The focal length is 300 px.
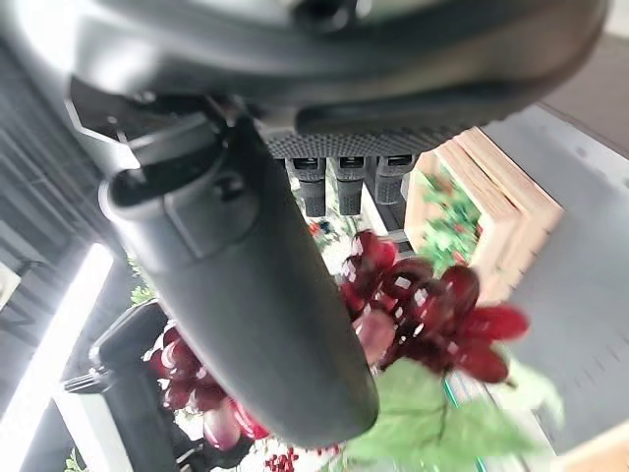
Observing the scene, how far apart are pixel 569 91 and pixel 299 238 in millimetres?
698

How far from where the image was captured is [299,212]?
67 mm

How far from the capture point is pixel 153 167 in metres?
0.054

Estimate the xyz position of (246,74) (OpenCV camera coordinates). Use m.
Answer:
(-0.010, -0.025, 0.045)

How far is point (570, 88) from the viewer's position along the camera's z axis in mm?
527

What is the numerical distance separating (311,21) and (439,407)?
16.4cm

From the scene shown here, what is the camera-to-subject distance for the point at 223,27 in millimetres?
39

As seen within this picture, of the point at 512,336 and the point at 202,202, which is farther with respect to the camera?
the point at 512,336

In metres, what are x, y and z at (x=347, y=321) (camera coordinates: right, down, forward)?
(0.009, 0.020, 0.078)

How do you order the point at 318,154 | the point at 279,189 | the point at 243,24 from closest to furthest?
the point at 243,24
the point at 279,189
the point at 318,154

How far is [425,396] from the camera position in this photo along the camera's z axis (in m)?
0.140

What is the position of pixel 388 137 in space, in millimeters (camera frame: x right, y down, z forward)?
(20, -28, 79)

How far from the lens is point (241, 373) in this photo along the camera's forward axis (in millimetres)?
65

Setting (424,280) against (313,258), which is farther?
(424,280)

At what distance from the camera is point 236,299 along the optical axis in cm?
5.7

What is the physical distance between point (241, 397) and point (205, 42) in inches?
2.80

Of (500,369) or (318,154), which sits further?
(500,369)

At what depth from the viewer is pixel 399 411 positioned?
5.50 inches

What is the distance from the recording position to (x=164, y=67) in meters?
0.043

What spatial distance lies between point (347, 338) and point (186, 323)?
0.039 meters

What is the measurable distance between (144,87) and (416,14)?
0.041 metres

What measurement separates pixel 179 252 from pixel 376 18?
4.7 cm

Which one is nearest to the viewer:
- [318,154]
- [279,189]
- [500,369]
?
[279,189]
